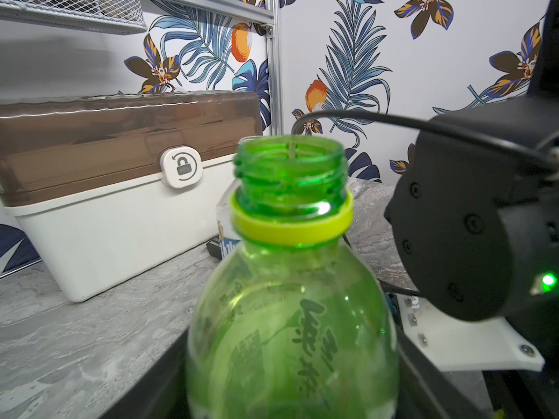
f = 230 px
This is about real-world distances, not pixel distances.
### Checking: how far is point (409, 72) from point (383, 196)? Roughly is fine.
29 cm

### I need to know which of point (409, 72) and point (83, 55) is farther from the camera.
Point (409, 72)

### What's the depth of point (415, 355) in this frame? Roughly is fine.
8 cm

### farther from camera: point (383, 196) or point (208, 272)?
Point (383, 196)

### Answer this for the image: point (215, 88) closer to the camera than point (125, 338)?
No

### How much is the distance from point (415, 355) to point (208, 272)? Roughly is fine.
31 cm

